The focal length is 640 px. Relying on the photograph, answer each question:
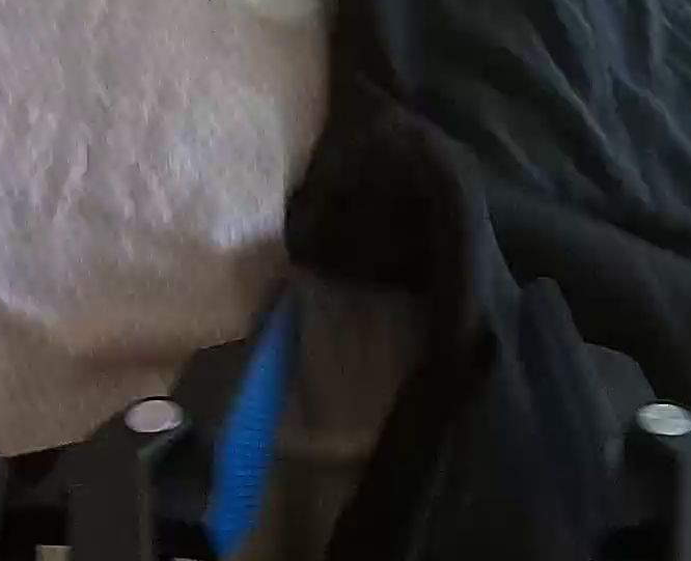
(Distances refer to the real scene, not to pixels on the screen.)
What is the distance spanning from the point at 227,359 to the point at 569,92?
17.6 cm

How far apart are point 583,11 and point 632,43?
0.110ft

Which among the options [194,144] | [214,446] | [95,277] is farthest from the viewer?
[194,144]

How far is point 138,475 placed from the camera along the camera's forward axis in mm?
73

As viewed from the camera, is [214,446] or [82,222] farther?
[82,222]

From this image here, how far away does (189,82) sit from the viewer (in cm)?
19.8

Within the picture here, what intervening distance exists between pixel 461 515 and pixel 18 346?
121mm

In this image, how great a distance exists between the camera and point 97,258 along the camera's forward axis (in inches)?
6.84

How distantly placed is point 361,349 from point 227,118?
8.4 cm

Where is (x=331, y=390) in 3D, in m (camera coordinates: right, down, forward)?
(-0.004, 0.032, 0.182)

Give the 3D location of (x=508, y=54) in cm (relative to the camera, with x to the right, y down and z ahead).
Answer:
(5.8, -8.0, 21.3)

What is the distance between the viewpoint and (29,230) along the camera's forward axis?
0.170m

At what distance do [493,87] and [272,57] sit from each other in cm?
7.8

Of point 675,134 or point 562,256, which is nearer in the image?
point 562,256

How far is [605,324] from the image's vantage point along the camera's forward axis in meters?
0.176

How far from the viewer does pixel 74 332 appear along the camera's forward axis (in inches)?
6.44

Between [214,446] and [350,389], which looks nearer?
[214,446]

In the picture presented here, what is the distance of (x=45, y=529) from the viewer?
0.238 ft

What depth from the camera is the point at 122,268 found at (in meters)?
0.175

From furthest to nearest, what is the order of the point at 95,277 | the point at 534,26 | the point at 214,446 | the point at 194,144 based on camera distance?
the point at 534,26
the point at 194,144
the point at 95,277
the point at 214,446

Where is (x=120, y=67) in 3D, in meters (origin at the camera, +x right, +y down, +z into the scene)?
(-0.075, -0.066, 0.192)

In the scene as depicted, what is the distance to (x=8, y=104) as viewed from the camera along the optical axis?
179 millimetres

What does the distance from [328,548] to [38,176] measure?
135 millimetres
